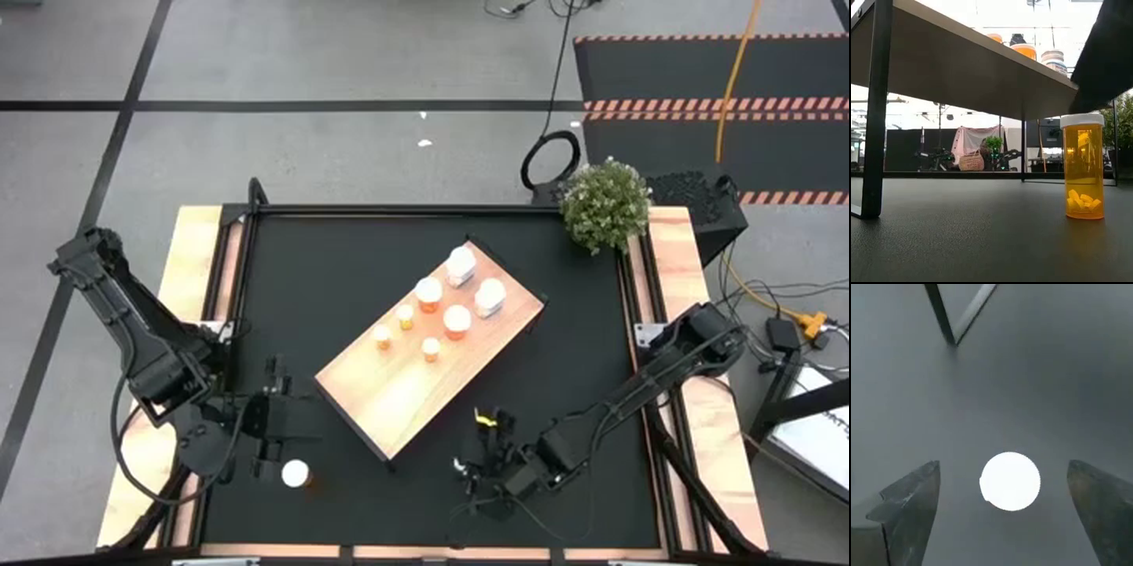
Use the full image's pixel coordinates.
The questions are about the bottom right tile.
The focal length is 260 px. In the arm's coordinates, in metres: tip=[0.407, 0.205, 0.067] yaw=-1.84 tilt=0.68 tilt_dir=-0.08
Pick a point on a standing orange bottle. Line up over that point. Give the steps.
Standing orange bottle: at (1010, 482)
Going straight down, the gripper lands at: (1004, 472)
Offset right in the image ≈ 0.002 m
Offset up in the image ≈ -0.005 m
Image right, in the arm's axes = (cos(yaw), sin(yaw)) = (cos(-1.84), sin(-1.84)) = (-0.266, -0.964)
Image up, in the arm's axes = (-sin(yaw), cos(yaw)) = (0.964, -0.266)
Move = offset right · image right + offset up · image up = 0.002 · (-0.266, -0.964) + (-0.005) · (0.964, -0.266) = (-0.005, -0.001) m
New position = tip + move = (0.407, 0.205) + (-0.005, -0.001) = (0.402, 0.204) m
Distance to move = √((-0.005)² + (-0.001)²) = 0.005 m
Lined up before moving (within 0.02 m)? 0.005 < 0.02, so yes
